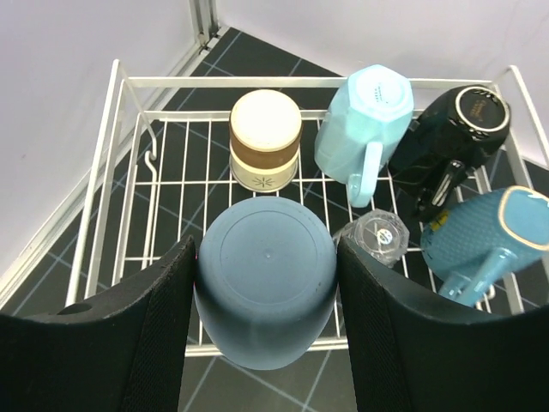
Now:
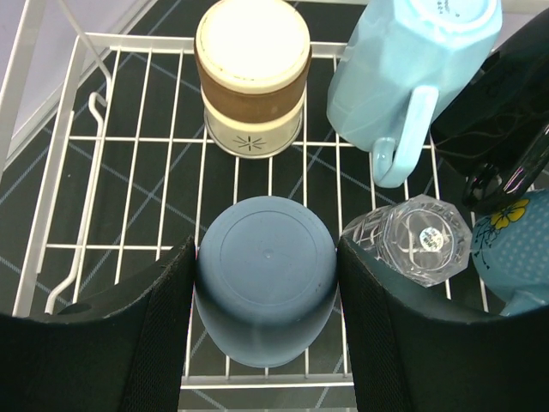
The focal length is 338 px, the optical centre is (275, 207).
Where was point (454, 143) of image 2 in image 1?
[403, 175]
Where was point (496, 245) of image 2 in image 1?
[433, 242]
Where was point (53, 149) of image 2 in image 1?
[127, 194]
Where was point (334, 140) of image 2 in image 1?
[320, 177]
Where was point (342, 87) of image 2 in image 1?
[324, 142]
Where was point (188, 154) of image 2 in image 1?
[216, 191]
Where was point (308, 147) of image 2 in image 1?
[303, 182]
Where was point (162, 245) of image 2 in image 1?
hidden
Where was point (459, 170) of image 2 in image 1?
[409, 193]
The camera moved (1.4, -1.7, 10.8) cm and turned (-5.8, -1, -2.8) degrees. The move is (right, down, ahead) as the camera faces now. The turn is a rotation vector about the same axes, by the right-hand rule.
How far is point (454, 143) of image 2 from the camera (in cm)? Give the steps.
In image 1: (403, 175)
Lens distortion: small
Corrected for the turn = (403, 175) rotated by (5.8, 1, 2.8) degrees = (414, 146)
Shift in x = 414 - 454 = -40 px
Pixels from centre = 414 - 275 = 139 px
Depth = (focal length * move right - pixels from centre * move ahead) / shift = (338 * 1.4 - 139 * 10.8) / (-40) = (473.2 - 1501.2) / (-40) = -1028 / (-40) = 25.7 cm
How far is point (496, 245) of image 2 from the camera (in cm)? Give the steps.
In image 1: (433, 242)
Lens distortion: small
Corrected for the turn = (433, 242) rotated by (5.8, 1, 2.8) degrees = (438, 216)
Shift in x = 438 - 496 = -58 px
Pixels from centre = 438 - 275 = 163 px
Depth = (focal length * move right - pixels from centre * move ahead) / shift = (338 * 1.4 - 163 * 10.8) / (-58) = (473.2 - 1760.4) / (-58) = -1287.2 / (-58) = 22.2 cm
